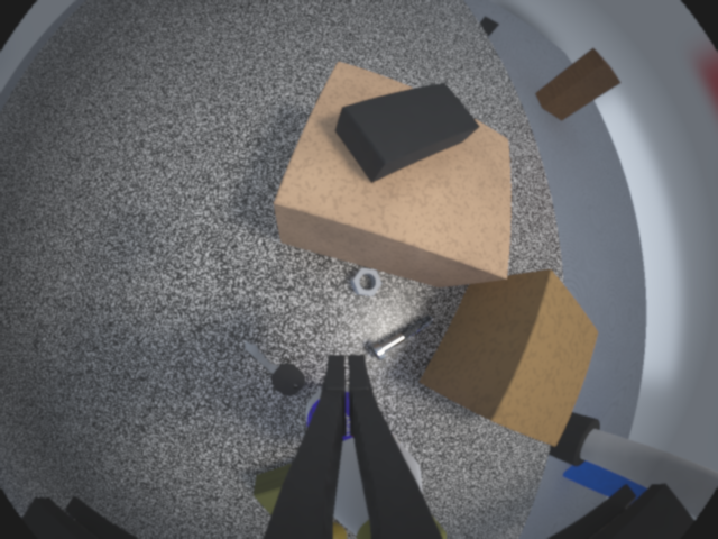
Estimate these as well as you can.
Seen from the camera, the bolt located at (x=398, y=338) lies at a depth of 0.192 m.
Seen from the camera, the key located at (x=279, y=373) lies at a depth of 0.175 m.
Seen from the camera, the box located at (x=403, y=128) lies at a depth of 0.108 m.
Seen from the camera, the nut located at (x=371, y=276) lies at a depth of 0.198 m.
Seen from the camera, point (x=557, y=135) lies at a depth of 1.724 m.
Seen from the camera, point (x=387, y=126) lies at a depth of 0.106 m.
